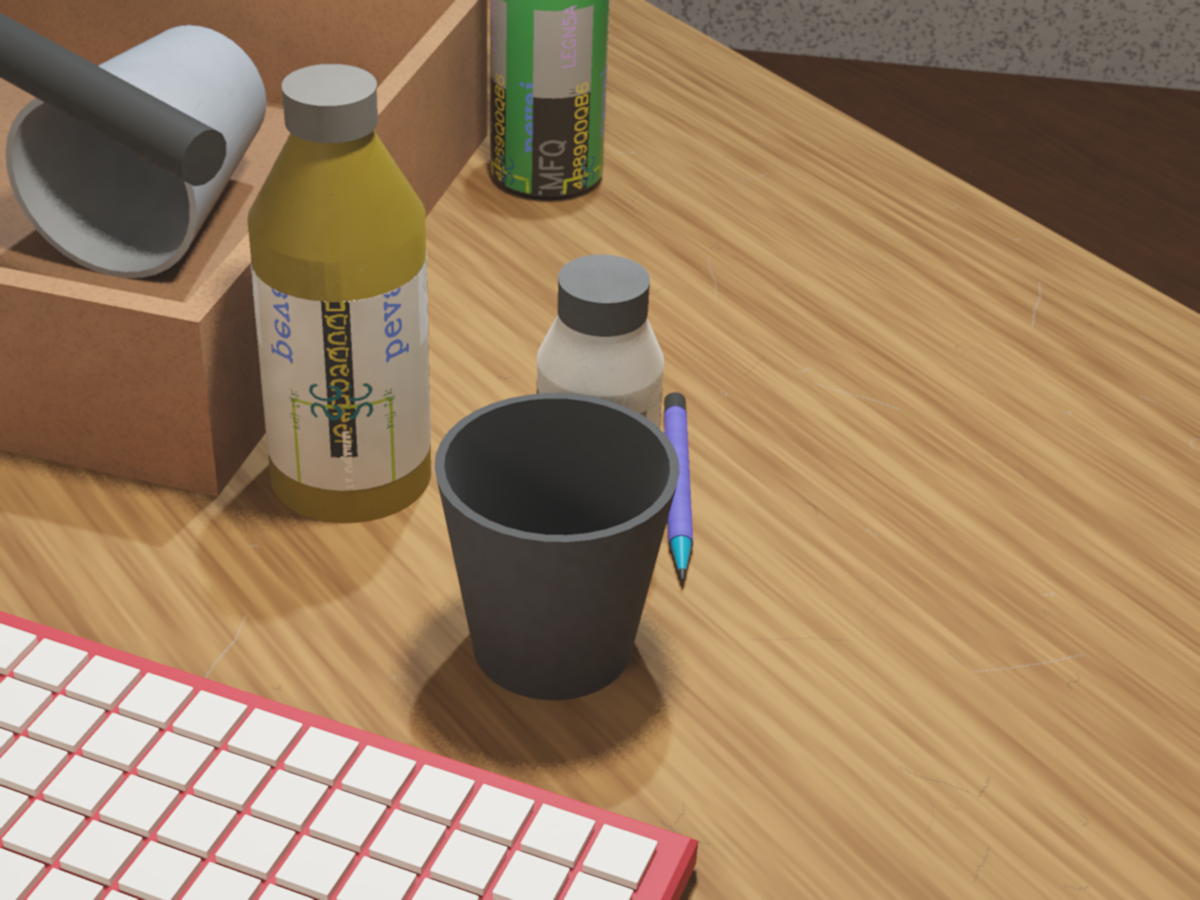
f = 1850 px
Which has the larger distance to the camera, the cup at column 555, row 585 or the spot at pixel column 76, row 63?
The spot at pixel column 76, row 63.
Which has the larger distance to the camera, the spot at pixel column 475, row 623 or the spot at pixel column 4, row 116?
The spot at pixel column 4, row 116.
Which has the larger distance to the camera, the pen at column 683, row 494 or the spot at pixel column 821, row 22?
The spot at pixel column 821, row 22.
